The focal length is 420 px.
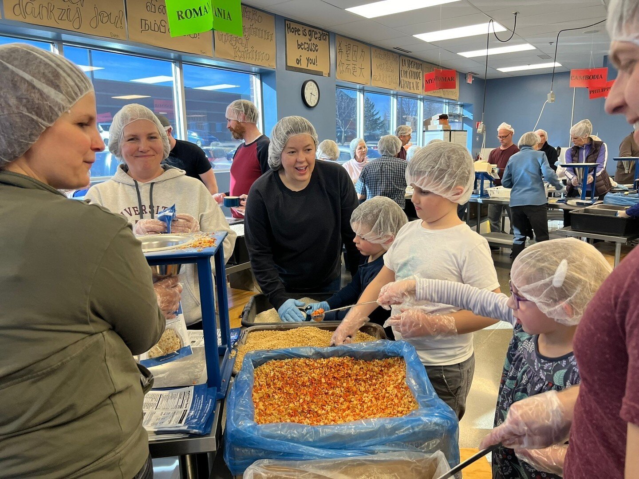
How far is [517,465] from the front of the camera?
1.07 m

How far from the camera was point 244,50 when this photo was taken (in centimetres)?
509

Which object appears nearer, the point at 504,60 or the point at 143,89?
the point at 143,89

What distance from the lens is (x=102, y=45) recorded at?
393cm

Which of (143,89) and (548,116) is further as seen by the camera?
(548,116)

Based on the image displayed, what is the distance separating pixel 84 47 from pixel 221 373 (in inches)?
156

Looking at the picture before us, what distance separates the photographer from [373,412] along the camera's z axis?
0.98 meters

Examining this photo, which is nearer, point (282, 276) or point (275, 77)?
point (282, 276)

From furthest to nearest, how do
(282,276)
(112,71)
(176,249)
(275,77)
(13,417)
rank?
(275,77)
(112,71)
(282,276)
(176,249)
(13,417)

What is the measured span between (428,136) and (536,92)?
468 centimetres

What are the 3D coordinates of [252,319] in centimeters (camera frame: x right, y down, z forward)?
(-29, 35, 183)

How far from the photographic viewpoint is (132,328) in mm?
740

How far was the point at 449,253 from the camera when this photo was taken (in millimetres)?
1302

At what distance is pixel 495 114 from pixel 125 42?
32.4 feet

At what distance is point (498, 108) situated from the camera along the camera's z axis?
11.1m

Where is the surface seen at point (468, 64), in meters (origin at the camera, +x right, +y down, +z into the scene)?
(3.18, -3.72, 9.01)

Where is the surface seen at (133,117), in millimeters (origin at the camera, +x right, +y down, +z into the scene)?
(-674, -441, 1532)

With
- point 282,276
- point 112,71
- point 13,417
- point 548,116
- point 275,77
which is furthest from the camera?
point 548,116

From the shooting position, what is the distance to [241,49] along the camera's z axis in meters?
5.05

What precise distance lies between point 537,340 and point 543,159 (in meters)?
3.78

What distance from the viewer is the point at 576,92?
9.86 metres

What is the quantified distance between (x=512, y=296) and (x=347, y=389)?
1.56 feet

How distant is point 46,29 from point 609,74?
9.13m
